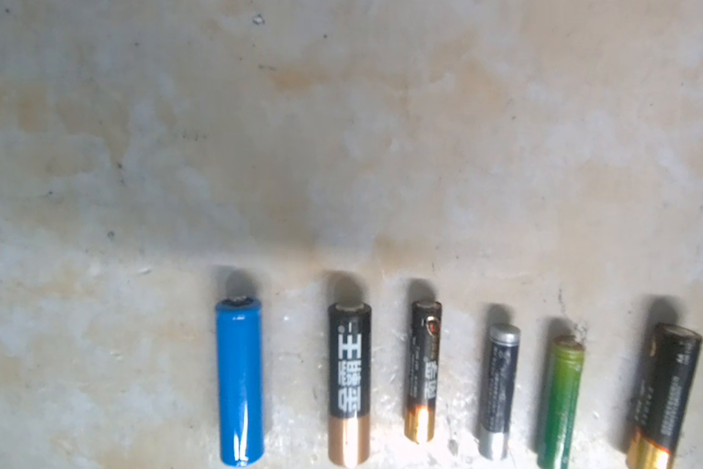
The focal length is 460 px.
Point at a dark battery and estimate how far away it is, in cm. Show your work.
Pixel: (427, 311)
Endpoints: (418, 443), (426, 300)
Size in pixels = √((426 − 418)² + (443 − 300)²) = 143 px
True size ≈ 4.5 cm
Depth = focal length × true size ÷ size in pixels = 460 × 4.5 ÷ 143 = 14.5 cm
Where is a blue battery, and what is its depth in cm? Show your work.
Pixel: (238, 311)
Endpoints: (238, 298), (241, 466)
Size in pixels = √((241 − 238)² + (466 − 298)²) = 168 px
True size ≈ 5.0 cm
Depth = focal length × true size ÷ size in pixels = 460 × 5.0 ÷ 168 = 13.7 cm
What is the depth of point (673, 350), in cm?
14.8
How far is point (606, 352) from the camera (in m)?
0.160
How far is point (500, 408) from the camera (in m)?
0.151
